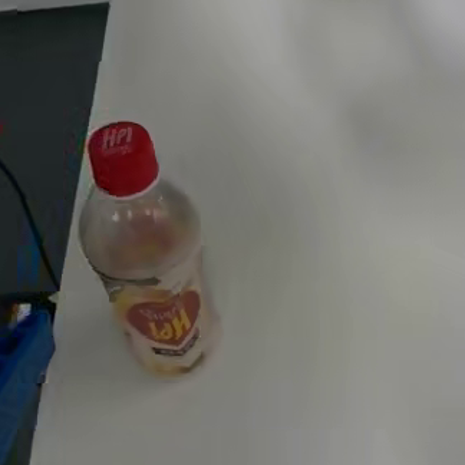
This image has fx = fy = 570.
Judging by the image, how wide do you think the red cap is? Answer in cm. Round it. Around 3 cm across.
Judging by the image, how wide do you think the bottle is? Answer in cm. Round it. Around 6 cm across.
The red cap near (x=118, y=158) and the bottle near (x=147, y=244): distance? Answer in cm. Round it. 5 cm
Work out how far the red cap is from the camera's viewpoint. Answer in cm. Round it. The depth is 26 cm.
